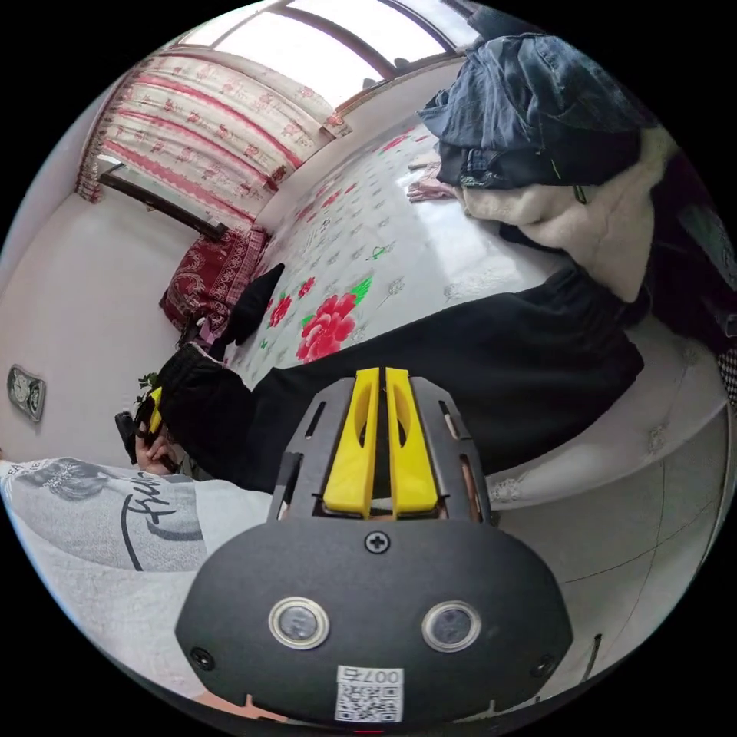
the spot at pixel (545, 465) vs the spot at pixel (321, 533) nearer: The spot at pixel (321, 533)
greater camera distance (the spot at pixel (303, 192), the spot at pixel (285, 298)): The spot at pixel (303, 192)
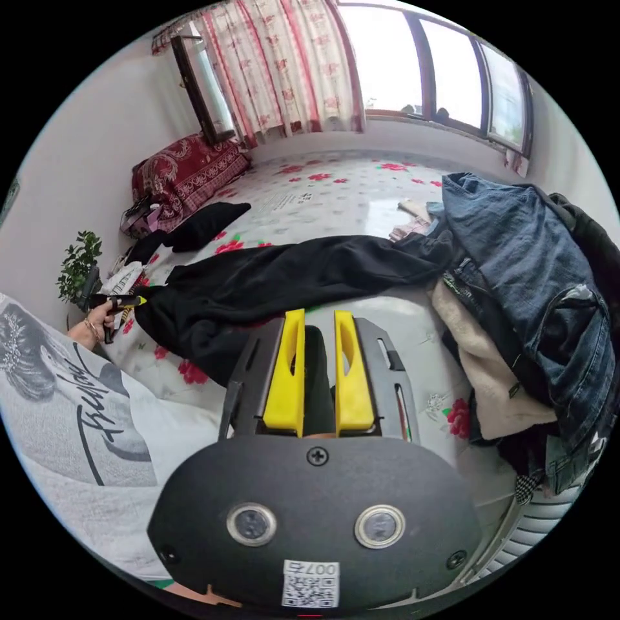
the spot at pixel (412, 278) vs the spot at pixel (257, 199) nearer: The spot at pixel (412, 278)
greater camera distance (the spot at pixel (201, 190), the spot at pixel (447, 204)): The spot at pixel (201, 190)
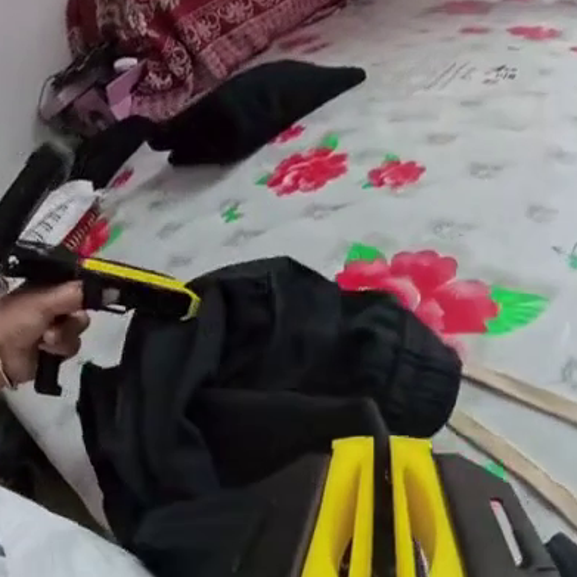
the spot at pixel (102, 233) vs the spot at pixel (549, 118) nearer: The spot at pixel (549, 118)
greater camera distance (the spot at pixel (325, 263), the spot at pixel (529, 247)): The spot at pixel (325, 263)
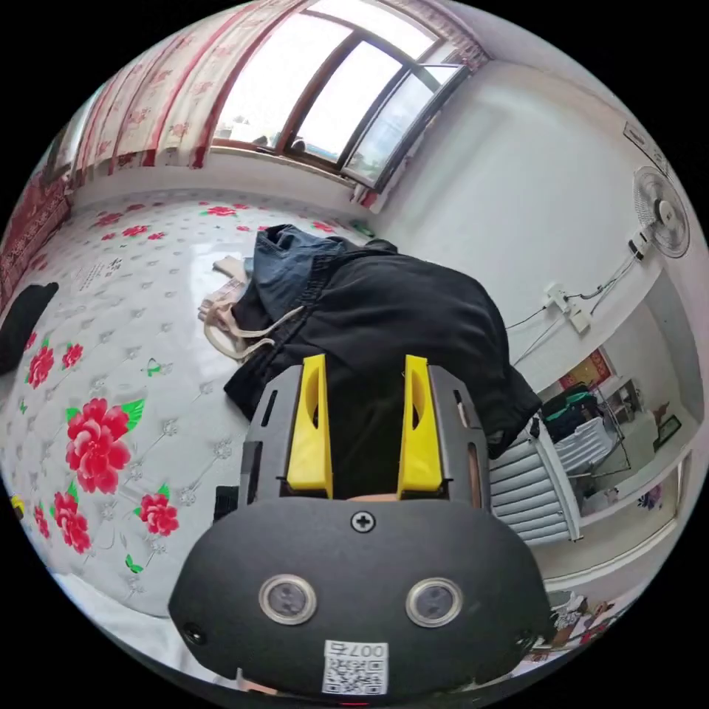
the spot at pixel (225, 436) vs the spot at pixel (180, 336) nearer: The spot at pixel (225, 436)
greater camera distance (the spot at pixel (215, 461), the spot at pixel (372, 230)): The spot at pixel (372, 230)
